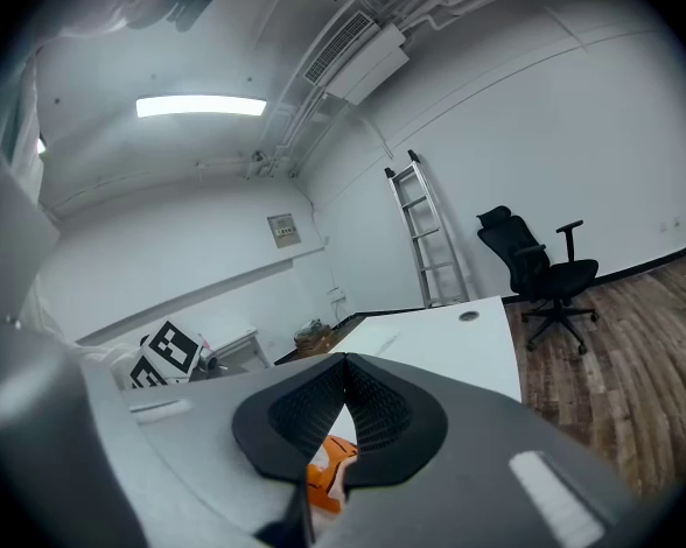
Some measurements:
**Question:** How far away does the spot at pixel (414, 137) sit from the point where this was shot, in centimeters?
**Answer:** about 144.9cm

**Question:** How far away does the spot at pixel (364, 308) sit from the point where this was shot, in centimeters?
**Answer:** about 285.5cm

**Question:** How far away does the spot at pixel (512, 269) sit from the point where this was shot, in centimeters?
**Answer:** about 95.0cm

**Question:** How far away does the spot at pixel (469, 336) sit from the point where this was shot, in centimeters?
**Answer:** about 38.0cm

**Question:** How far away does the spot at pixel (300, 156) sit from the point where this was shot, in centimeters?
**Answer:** about 252.0cm

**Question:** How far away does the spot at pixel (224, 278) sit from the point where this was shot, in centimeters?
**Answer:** about 200.3cm

